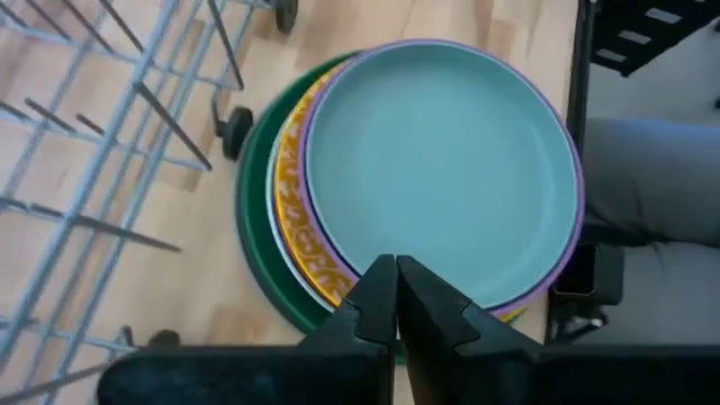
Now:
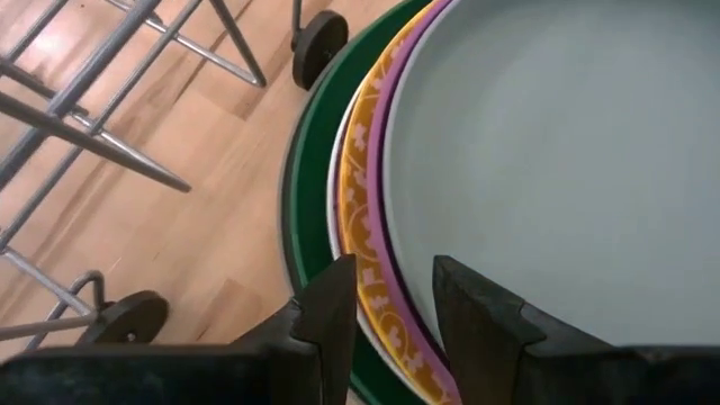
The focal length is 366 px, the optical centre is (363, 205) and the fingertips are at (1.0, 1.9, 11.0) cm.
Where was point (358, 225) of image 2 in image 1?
[298, 240]
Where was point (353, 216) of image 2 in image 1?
[294, 235]
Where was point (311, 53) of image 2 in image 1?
[234, 136]
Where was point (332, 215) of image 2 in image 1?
[279, 239]
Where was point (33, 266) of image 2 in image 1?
[75, 335]
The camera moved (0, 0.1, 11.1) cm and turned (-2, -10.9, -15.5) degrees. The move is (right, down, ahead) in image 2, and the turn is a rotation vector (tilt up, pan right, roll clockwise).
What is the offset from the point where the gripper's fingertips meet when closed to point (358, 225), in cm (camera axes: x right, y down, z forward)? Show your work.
Match in image 1: (298, 240)
Lens distortion: small
Without the rotation = (298, 240) rotated by (2, 10.9, 15.5) degrees = (362, 218)
Shift in y = 218 - 225 = -7 px, too small to triangulate
Depth: about 12.9 cm
Right of the camera = (x - centre x) * depth / focal length = (358 - 363) * 12.9 / 366 = -0.2 cm
Down from the camera = (y - centre y) * depth / focal length = (225 - 205) * 12.9 / 366 = 0.7 cm
Offset = (right, down, depth) - fingertips = (-0.2, 0.7, 12.9) - (1.0, 1.9, 11.0) = (-1.2, -1.2, 1.9) cm
Would the fingertips close on that exact spot? no
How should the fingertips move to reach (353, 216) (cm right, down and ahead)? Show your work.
Match in image 1: (294, 235)
Lens distortion: small
Without the rotation = (294, 235) rotated by (2, 10.9, 15.5) degrees = (360, 212)
Shift in x = 360 - 353 = 7 px, too small to triangulate
Depth: about 13.0 cm
Right of the camera = (x - centre x) * depth / focal length = (353 - 363) * 13.0 / 366 = -0.4 cm
Down from the camera = (y - centre y) * depth / focal length = (216 - 205) * 13.0 / 366 = 0.4 cm
Offset = (right, down, depth) - fingertips = (-0.4, 0.4, 13.0) - (1.0, 1.9, 11.0) = (-1.4, -1.5, 2.0) cm
Would the fingertips close on that exact spot? no
